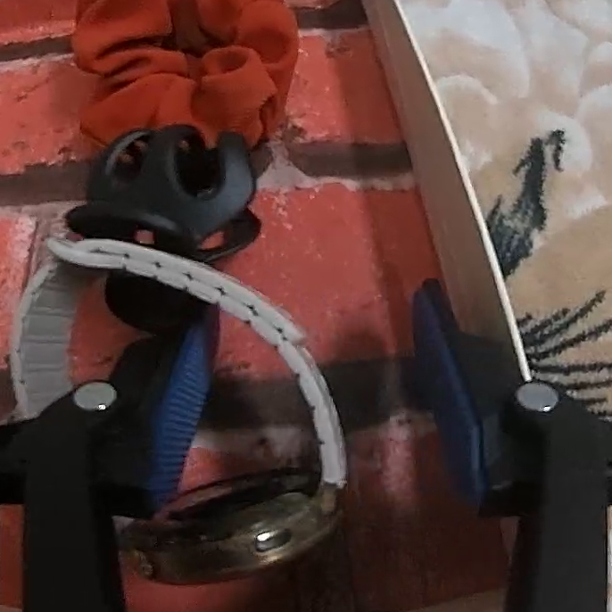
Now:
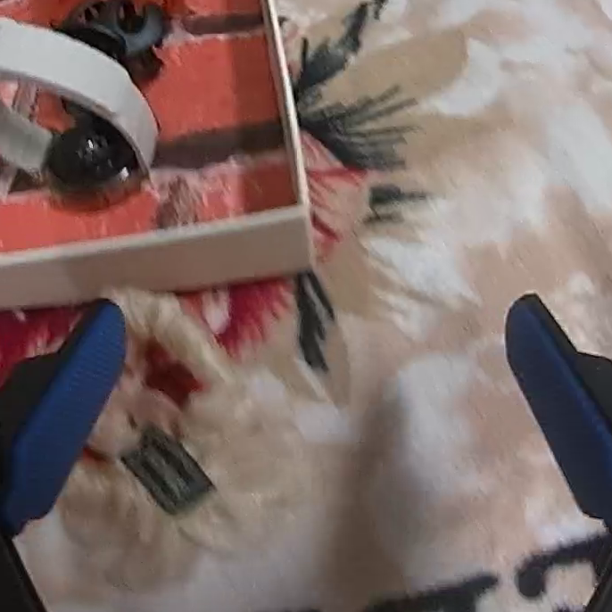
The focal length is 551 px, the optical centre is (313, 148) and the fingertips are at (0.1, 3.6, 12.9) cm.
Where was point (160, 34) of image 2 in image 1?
[255, 180]
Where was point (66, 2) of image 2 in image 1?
[108, 98]
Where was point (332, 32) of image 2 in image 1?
[503, 188]
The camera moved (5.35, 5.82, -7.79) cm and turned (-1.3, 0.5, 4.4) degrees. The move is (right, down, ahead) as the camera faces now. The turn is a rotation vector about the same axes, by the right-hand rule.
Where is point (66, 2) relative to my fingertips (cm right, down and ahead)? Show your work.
In image 1: (108, 98)
Lens distortion: too large to triangulate
Depth ≈ 24.4 cm
Right of the camera ≈ -12.1 cm
Down from the camera ≈ -7.1 cm
Offset = (right, down, depth) − fingertips = (-12.1, -7.1, 24.4) − (0.1, 3.6, 12.9) = (-12.2, -10.7, 11.5) cm
Would closing now pinch that exact spot? no
